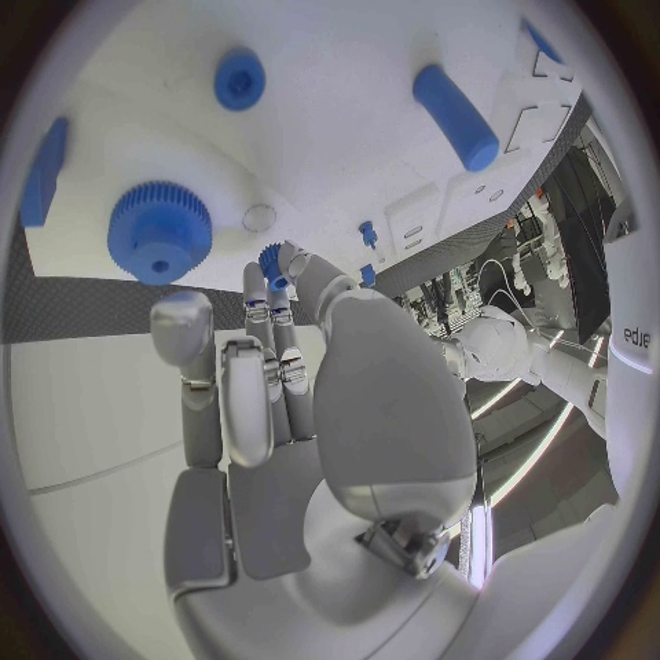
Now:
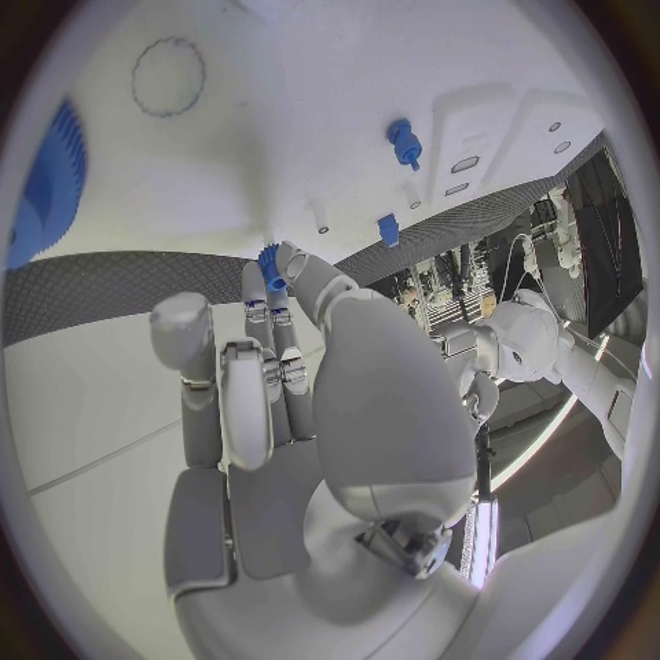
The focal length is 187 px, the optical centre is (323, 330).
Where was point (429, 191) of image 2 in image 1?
[393, 249]
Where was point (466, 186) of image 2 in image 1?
[420, 241]
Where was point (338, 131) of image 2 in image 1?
[329, 235]
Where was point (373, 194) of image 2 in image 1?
[353, 257]
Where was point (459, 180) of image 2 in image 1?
[413, 239]
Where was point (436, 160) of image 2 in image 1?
[391, 234]
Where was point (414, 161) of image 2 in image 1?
[371, 246]
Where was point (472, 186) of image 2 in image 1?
[425, 239]
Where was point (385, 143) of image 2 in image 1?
[356, 234]
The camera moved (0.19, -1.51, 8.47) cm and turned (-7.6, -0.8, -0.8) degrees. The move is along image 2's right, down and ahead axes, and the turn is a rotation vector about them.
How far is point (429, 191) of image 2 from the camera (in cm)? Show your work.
Match in image 1: (393, 249)
Lens distortion: too large to triangulate
Estimated depth ≈ 14.1 cm
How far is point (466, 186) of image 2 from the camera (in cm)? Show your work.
Match in image 1: (420, 241)
Lens distortion: too large to triangulate
Estimated depth ≈ 13.0 cm
